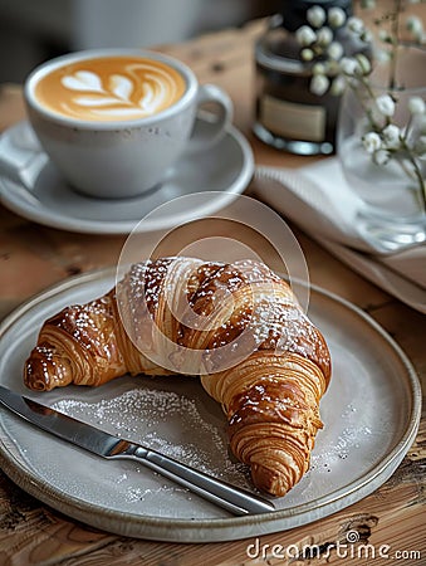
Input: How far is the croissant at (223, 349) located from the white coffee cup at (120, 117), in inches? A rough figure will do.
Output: 8
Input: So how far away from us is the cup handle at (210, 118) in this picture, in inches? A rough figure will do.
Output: 36
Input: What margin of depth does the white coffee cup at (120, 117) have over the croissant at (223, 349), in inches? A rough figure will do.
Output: 6
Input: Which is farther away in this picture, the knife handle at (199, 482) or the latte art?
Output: latte art
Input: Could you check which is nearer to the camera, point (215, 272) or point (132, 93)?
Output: point (215, 272)
